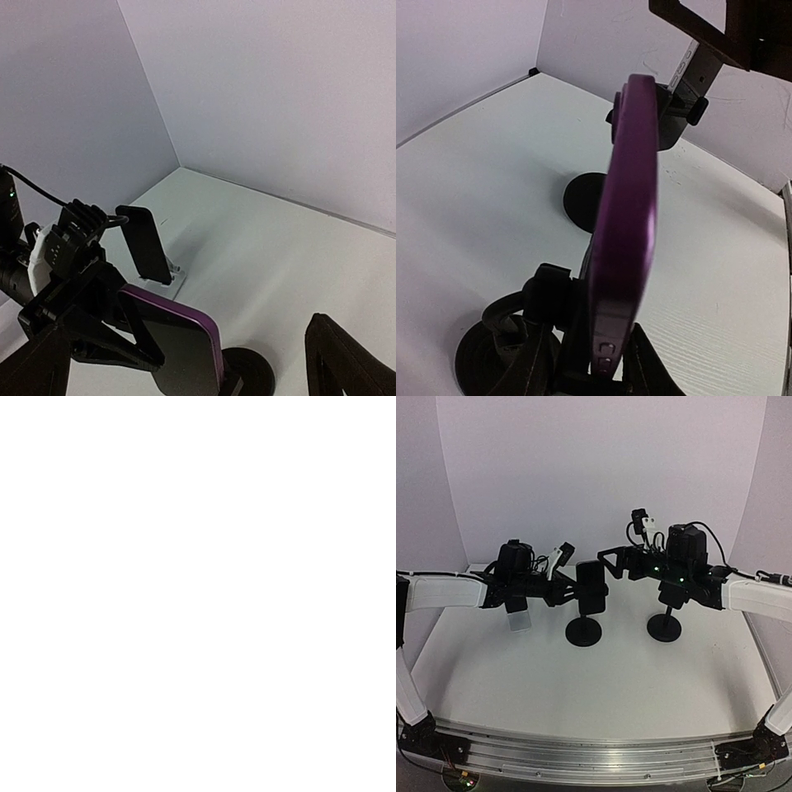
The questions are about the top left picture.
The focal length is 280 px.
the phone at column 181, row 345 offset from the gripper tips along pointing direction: 0.042 m
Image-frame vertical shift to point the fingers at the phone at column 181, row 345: Down
